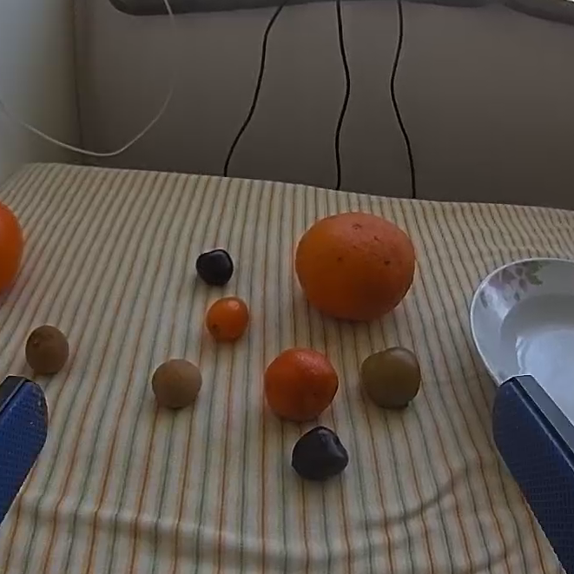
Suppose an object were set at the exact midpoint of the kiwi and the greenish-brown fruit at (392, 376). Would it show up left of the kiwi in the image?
no
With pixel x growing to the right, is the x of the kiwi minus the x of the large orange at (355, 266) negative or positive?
negative
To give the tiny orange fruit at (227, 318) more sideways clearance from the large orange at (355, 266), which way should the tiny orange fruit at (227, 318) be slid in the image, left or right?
left
